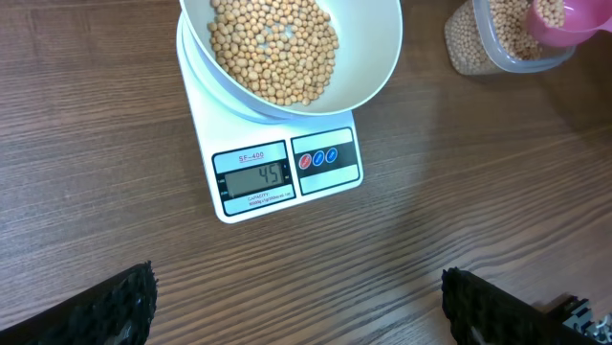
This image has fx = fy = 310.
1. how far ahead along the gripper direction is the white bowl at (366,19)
About 232 mm.
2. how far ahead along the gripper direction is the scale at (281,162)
About 190 mm.
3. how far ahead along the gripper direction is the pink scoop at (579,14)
About 296 mm.
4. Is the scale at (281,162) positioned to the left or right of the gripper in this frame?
Left.
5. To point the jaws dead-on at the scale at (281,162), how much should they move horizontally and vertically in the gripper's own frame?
Left by 23 mm, down by 45 mm.
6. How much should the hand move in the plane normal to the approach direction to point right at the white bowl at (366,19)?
Right by 52 mm, up by 74 mm.
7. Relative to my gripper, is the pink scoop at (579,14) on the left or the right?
Right.
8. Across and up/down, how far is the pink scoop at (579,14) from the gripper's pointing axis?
Right by 287 mm, up by 79 mm.
